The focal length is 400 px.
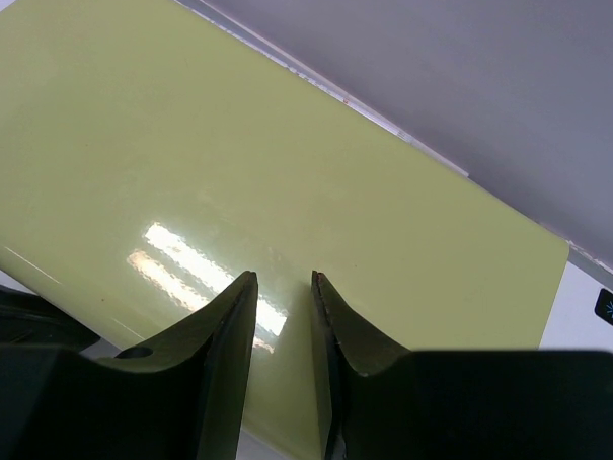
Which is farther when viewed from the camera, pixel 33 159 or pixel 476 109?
pixel 476 109

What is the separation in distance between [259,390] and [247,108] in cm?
11.6

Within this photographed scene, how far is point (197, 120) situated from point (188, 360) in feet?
0.410

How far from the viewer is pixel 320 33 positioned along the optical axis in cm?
42.5

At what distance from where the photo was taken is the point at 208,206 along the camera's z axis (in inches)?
6.19

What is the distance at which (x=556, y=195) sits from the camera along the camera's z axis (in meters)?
0.415

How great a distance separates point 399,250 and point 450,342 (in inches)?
1.64

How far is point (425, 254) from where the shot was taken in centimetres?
16.8

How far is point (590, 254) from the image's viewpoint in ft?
1.479

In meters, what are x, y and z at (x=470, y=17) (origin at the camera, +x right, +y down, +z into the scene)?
(0.134, -0.173, 0.325)

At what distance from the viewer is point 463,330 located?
160mm

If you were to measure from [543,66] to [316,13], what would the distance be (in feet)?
0.720

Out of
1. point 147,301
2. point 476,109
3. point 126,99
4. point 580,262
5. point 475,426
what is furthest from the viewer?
point 580,262

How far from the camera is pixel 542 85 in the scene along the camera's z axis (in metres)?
0.336

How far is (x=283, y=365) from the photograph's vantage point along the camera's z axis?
5.67 inches

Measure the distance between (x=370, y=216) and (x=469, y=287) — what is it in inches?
2.01

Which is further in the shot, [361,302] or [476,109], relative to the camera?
[476,109]

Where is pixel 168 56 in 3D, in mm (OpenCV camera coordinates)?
(-62, -78, 177)

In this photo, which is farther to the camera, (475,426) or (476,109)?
(476,109)

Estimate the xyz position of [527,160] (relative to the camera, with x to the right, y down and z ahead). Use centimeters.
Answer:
(22.4, -7.0, 40.4)

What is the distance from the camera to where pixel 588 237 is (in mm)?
436

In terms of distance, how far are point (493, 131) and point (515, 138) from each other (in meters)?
0.021

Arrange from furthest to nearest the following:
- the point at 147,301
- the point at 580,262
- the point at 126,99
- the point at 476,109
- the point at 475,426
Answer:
the point at 580,262
the point at 476,109
the point at 126,99
the point at 147,301
the point at 475,426
